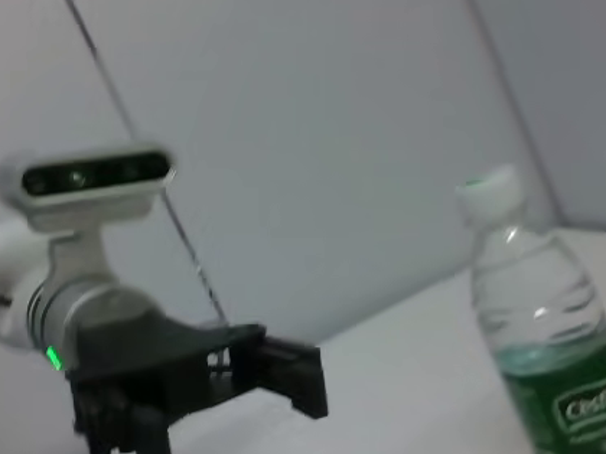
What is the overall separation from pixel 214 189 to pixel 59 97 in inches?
6.69

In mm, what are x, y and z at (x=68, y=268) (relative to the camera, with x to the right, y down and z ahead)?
(-127, 23, 471)

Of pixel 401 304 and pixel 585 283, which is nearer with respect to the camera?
pixel 585 283

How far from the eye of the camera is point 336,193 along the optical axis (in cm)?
88.8

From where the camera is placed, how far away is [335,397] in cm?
73.4

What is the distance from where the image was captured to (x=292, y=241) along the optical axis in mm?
884

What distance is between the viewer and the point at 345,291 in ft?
2.961

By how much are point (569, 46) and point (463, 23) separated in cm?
13.9

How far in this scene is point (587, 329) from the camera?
0.429 meters

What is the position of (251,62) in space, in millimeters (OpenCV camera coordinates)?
(-50, -161, 853)

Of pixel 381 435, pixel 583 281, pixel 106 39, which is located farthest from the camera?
pixel 106 39

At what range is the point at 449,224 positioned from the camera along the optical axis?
36.09 inches

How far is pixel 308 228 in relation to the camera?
0.886 m

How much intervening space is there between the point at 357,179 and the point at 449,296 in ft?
0.489

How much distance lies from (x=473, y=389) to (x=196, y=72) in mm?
405

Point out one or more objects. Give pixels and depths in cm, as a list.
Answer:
- bottle [553,362]: 42.6 cm

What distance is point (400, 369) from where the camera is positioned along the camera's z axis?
2.399 feet

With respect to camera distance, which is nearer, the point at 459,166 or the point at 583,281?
the point at 583,281
